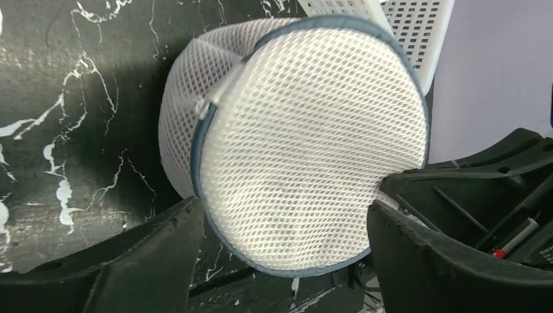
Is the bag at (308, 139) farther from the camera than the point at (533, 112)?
no
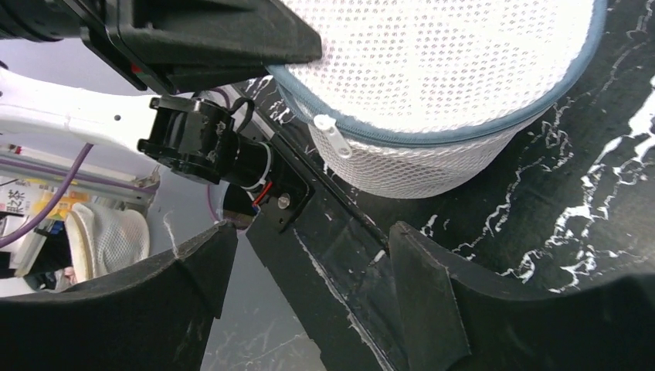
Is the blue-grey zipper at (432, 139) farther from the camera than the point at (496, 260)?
no
